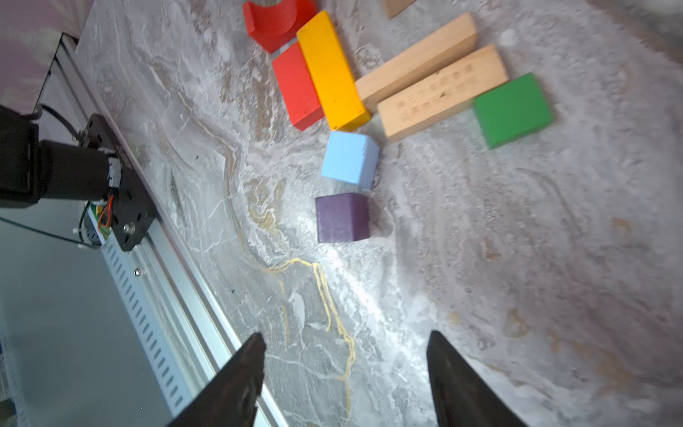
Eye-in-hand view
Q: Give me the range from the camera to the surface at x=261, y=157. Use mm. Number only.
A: 229
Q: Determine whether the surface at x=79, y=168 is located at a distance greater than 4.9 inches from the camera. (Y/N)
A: Y
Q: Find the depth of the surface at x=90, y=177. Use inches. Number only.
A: 11.4
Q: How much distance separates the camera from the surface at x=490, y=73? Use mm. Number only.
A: 143
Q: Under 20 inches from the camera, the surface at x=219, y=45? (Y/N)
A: Y
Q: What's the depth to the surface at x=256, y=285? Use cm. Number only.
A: 22.6
